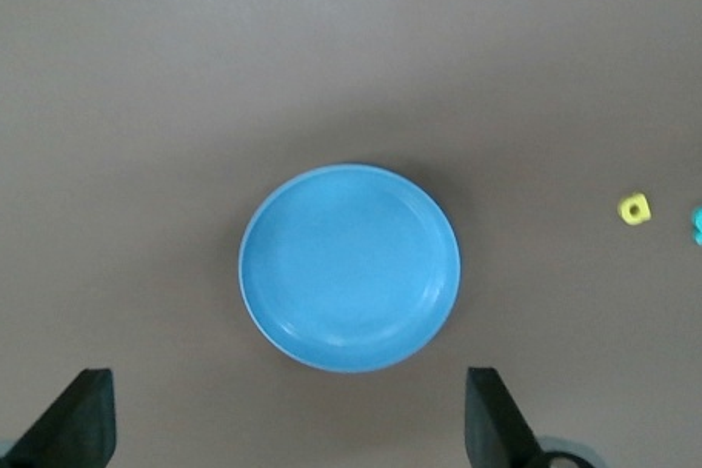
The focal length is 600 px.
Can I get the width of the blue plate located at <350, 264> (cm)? Around 19.7 centimeters, I'd say.
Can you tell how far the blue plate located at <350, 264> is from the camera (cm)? It's about 54.8 centimeters away.
